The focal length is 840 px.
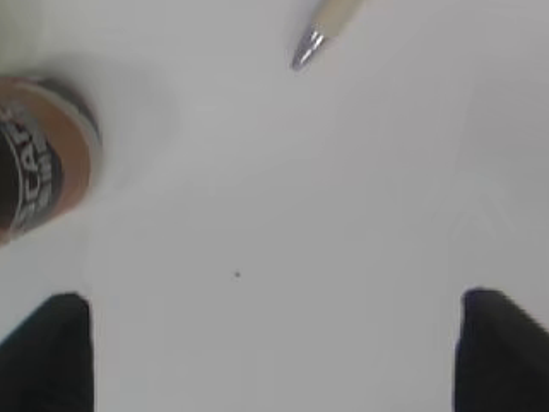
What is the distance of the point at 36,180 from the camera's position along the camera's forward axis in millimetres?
274

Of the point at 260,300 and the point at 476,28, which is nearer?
the point at 476,28

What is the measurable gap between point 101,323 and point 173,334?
0.031 metres

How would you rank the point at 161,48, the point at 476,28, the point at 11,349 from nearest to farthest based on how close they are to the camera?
1. the point at 11,349
2. the point at 476,28
3. the point at 161,48

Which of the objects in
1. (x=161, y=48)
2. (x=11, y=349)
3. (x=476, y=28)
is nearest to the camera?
(x=11, y=349)

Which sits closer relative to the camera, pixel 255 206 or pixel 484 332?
pixel 484 332

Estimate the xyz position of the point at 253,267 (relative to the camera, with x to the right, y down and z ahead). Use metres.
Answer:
(-0.008, 0.024, 0.328)

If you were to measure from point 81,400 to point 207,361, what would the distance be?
0.751 feet

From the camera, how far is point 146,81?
32.0 cm

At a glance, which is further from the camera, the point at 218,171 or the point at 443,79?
the point at 218,171

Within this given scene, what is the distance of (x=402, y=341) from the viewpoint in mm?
322

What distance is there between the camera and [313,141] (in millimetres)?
312

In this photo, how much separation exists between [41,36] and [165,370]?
0.142 metres

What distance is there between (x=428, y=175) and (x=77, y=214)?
13.9 centimetres

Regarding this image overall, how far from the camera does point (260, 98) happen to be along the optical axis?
31.2 centimetres

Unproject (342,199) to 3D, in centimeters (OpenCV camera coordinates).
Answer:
(2.5, -0.3, 31.4)

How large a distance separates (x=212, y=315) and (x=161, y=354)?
0.092 feet

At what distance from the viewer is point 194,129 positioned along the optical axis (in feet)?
1.050

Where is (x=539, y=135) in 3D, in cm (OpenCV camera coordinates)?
(9.2, -2.5, 29.5)

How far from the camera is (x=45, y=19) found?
0.323 meters

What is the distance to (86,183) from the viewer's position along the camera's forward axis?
1.045 feet

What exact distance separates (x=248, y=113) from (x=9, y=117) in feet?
0.290

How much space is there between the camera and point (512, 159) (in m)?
0.299
